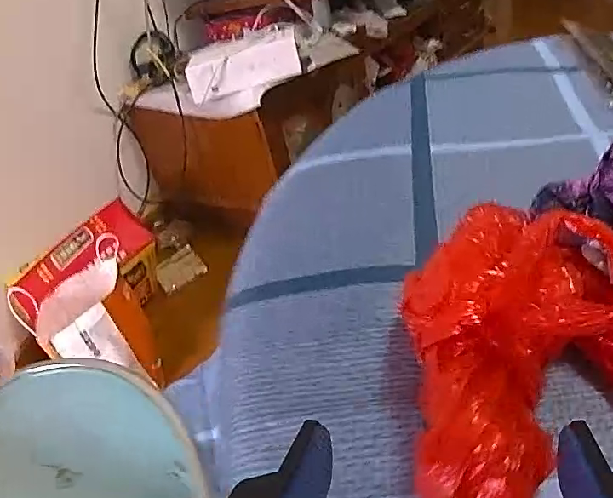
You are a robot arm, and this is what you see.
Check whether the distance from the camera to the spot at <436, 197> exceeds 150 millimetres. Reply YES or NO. YES
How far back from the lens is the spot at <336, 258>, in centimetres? roughly 23.8 centimetres
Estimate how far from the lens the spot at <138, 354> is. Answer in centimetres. roughly 102.1 centimetres
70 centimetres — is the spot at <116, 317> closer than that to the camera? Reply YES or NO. NO
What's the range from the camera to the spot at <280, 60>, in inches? roughly 42.1 inches
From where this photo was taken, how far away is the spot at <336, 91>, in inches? roughly 53.0 inches
